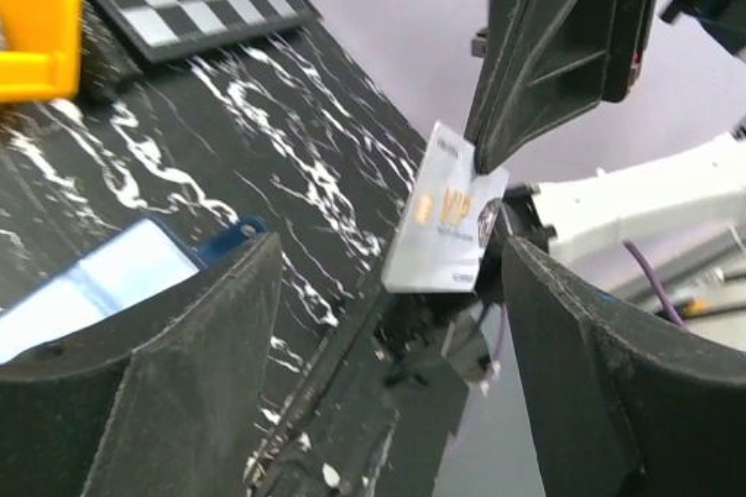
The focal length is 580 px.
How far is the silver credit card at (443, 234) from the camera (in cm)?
20.6
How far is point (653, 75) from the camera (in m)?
0.703
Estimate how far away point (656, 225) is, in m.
0.502
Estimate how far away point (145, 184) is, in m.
0.411
